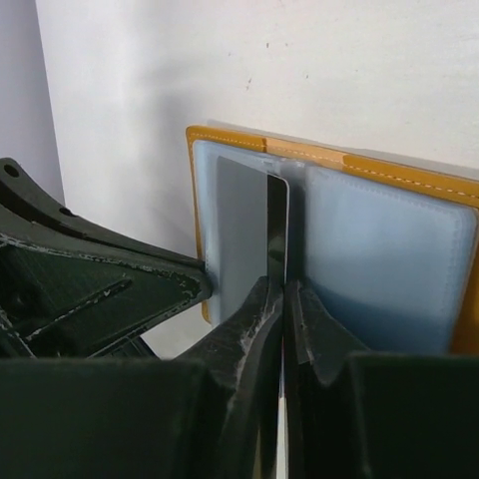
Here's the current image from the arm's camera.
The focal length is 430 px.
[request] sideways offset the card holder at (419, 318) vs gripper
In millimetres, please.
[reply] Right 35 millimeters
